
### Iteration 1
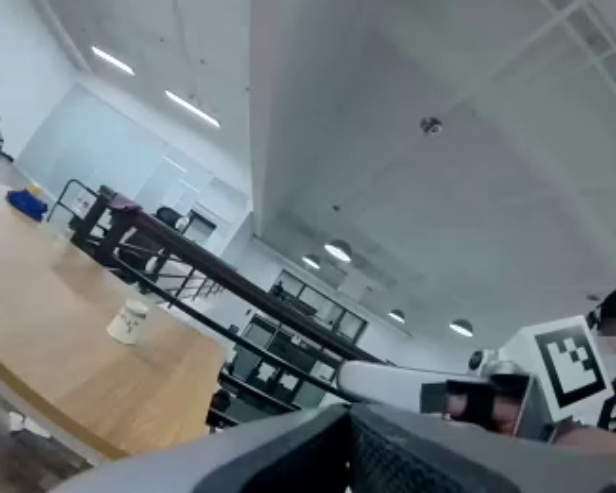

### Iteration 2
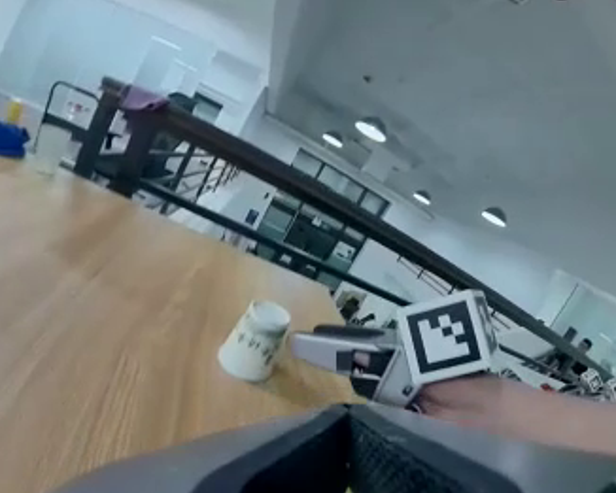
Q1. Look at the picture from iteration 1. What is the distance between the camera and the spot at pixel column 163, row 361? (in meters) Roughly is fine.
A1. 0.7 m

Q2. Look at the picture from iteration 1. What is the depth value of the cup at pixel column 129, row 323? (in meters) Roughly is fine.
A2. 0.6 m

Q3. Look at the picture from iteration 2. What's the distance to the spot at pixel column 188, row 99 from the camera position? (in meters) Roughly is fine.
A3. 2.2 m

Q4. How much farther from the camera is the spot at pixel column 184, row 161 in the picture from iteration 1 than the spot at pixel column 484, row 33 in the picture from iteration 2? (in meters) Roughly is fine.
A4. 3.4 m

